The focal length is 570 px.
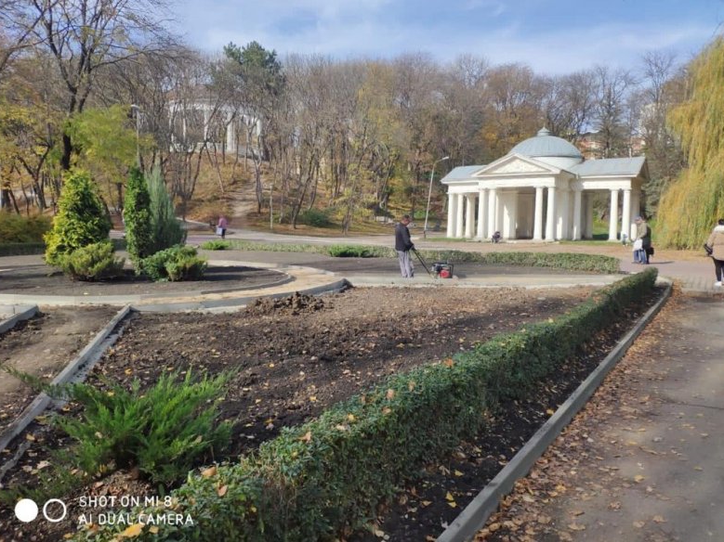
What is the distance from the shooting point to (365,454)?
326 centimetres

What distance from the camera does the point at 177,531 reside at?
218cm

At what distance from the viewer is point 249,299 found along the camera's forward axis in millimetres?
10299

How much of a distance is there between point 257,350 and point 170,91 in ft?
155

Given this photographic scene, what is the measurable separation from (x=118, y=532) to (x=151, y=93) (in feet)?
155

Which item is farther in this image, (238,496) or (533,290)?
(533,290)

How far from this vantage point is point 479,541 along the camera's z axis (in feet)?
10.7

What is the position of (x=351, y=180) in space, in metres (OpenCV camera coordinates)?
(-1.00, -8.89, 56.00)

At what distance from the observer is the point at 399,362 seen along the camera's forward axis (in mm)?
6242

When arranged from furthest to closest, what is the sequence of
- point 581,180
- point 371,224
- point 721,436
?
point 371,224 → point 581,180 → point 721,436

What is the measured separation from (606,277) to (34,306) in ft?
42.5

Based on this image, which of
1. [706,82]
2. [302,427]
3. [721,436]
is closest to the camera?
[302,427]

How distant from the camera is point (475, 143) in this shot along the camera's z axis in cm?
6780

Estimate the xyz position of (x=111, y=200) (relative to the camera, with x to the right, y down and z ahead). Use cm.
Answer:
(-2127, -603, 4839)

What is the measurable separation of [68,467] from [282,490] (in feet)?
6.06

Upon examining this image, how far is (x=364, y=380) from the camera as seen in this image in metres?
5.56

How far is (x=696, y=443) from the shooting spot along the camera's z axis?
479 centimetres

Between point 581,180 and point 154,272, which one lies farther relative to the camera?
point 581,180

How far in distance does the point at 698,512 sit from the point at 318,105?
5290 centimetres

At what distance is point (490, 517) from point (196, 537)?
2012 millimetres

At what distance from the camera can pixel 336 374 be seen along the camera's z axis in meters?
5.79

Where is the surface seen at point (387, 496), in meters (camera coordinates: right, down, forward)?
(0.15, 1.34, 3.39)
